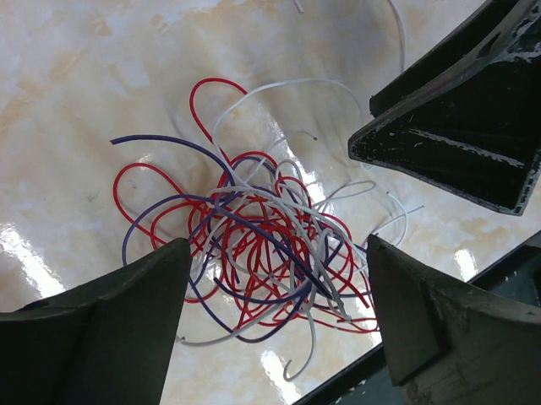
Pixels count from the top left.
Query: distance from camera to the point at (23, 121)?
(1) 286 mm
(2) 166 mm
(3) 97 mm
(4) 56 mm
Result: (2) 166 mm
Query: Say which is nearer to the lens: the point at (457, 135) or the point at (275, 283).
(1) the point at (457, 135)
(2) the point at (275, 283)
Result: (1) the point at (457, 135)
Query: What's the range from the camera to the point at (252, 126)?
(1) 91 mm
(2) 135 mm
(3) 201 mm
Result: (3) 201 mm
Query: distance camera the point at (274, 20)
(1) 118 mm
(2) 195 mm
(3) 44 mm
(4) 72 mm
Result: (2) 195 mm
